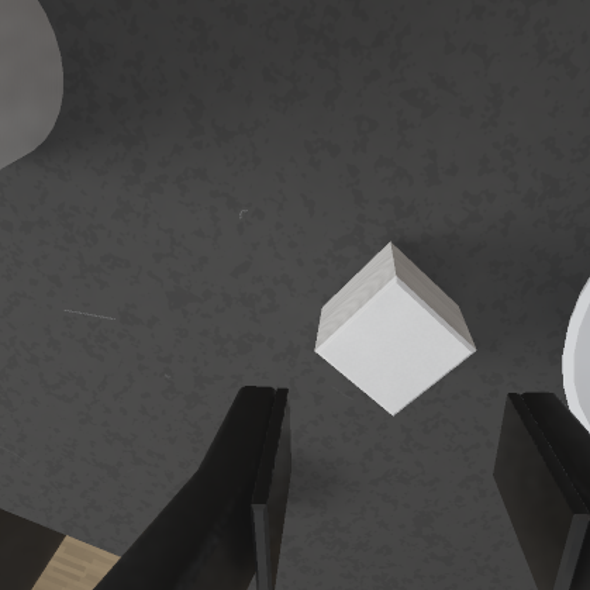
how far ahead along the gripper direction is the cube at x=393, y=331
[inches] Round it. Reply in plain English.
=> In the gripper's forward direction, the gap from the tips to the cube at x=393, y=331 measures 2 inches.
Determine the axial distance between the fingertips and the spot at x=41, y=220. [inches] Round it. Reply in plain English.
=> Ignoring sideways offset, the spot at x=41, y=220 is ahead of the fingertips along the approach axis by 3 inches.
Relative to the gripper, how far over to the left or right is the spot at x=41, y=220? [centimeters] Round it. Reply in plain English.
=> The left/right displacement of the spot at x=41, y=220 relative to the tool tip is 11 centimeters left.
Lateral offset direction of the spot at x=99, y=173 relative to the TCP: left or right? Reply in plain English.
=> Relative to my fingers, the spot at x=99, y=173 is on my left.
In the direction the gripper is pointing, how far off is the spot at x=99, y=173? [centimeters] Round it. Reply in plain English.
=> The along-axis distance from the fingertips to the spot at x=99, y=173 works out to 9 centimeters.
